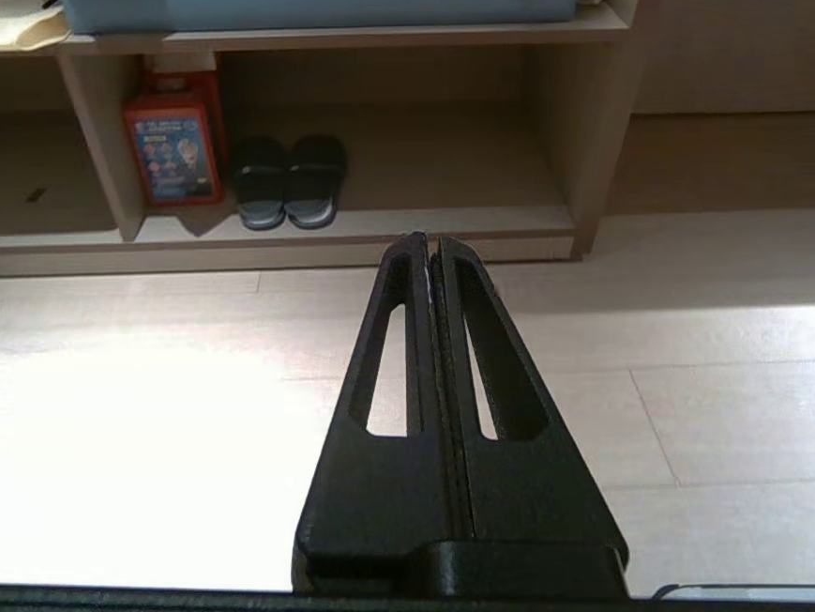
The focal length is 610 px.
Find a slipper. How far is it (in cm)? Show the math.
Pixel: (318, 155)
Endpoints: (287, 178), (340, 185)
Apparent size = sqrt((340 - 287)^2 + (185 - 178)^2) = 53 px
True size: about 10.0 cm
Depth = focal length * true size / apparent size = 610 * 10.0 / 53 = 115.1 cm
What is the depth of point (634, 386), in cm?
92.6
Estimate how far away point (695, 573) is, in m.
0.698
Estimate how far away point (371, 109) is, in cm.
140.0
